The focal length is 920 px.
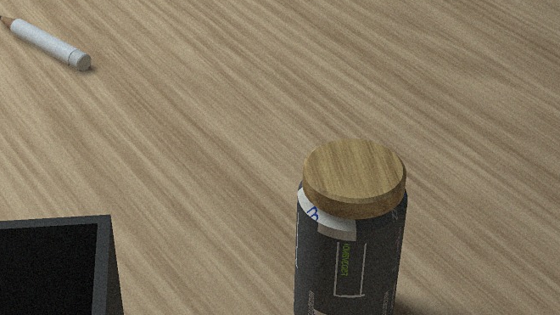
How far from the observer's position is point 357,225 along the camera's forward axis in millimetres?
502

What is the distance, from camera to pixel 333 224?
0.503m

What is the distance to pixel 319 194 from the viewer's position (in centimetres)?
50.0

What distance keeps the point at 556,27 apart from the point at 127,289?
511mm

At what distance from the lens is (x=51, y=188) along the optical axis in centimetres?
68.5

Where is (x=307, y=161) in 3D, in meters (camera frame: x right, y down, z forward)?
(0.015, 0.002, 0.518)

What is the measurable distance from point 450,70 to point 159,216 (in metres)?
0.313

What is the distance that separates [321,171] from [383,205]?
0.040 meters

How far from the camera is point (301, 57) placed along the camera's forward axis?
2.751 feet

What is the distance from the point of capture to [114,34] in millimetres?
866

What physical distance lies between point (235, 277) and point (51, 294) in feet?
0.482

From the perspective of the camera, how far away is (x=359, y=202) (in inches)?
19.39

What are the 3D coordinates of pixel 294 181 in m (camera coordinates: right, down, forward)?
(0.011, 0.018, 0.696)

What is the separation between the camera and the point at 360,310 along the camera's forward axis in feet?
1.771

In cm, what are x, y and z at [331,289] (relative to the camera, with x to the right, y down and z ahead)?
(3.0, 7.6, 53.1)

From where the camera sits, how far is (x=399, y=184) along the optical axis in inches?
19.81
